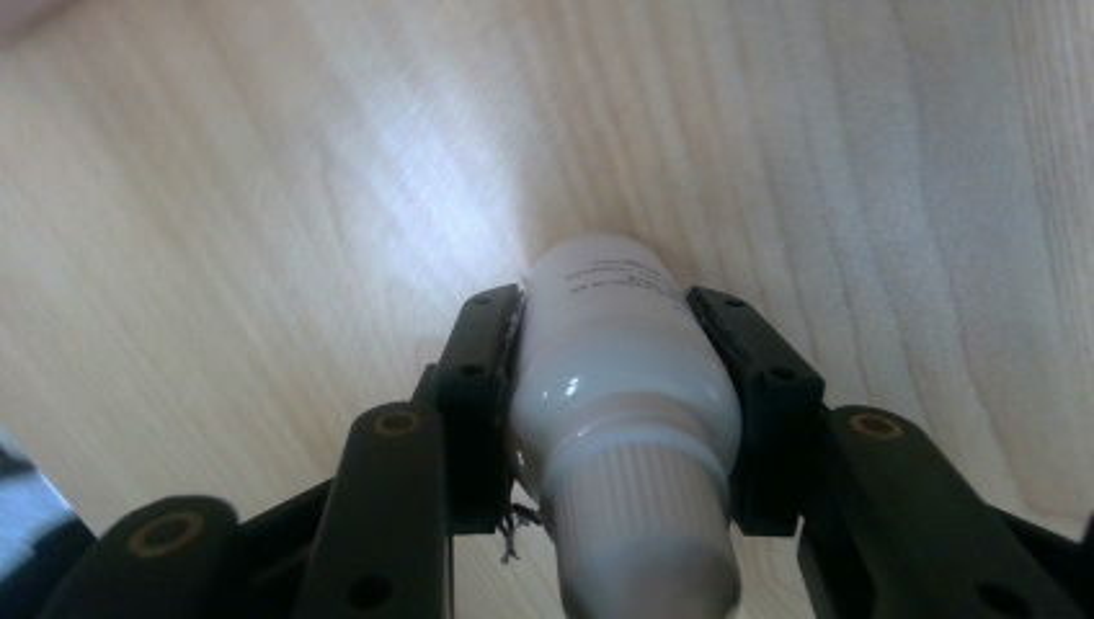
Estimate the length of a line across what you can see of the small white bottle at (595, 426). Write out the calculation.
Actual size ≈ 3.1 cm
Opposite edges: (509, 426), (739, 426)
Size in pixels = 739 - 509 = 230 px
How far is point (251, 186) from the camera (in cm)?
12.5
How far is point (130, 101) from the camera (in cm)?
12.0
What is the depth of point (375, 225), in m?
0.126
